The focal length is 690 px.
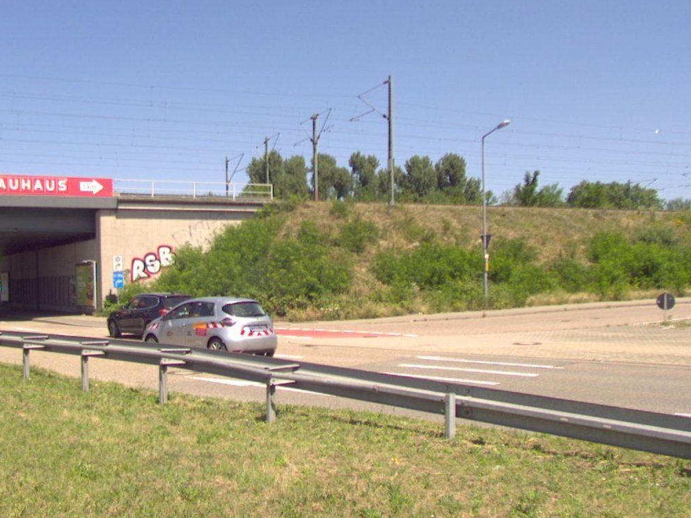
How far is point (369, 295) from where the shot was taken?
34400 millimetres

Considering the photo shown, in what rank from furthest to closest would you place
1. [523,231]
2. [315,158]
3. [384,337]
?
[315,158] > [523,231] > [384,337]

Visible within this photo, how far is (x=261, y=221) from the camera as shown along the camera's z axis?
38.7 metres

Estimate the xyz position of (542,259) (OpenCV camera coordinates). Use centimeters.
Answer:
(1236, 6, 4668)

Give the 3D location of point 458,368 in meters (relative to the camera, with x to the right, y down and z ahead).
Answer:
(2.34, 2.26, 15.00)

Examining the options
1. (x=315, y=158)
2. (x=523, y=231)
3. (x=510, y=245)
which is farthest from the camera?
(x=315, y=158)

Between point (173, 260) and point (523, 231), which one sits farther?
point (523, 231)

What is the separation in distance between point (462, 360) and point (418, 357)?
1319 mm

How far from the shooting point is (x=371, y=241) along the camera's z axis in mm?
41021

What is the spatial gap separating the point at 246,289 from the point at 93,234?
1205 cm

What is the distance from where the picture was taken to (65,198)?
36804 mm

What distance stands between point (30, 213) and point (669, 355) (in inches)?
1303

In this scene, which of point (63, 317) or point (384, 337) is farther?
point (63, 317)

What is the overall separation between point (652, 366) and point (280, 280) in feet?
68.8

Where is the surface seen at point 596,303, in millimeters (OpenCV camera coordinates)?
(13141, 2346, 39091)

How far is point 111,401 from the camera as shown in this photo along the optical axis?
8.84 metres

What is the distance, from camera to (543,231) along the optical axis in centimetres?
5064

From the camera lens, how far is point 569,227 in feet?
172

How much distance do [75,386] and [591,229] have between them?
48.4m

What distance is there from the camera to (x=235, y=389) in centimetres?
1117

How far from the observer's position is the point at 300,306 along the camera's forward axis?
3297 cm

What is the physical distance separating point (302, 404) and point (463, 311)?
25.3 metres

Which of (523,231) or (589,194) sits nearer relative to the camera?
(523,231)
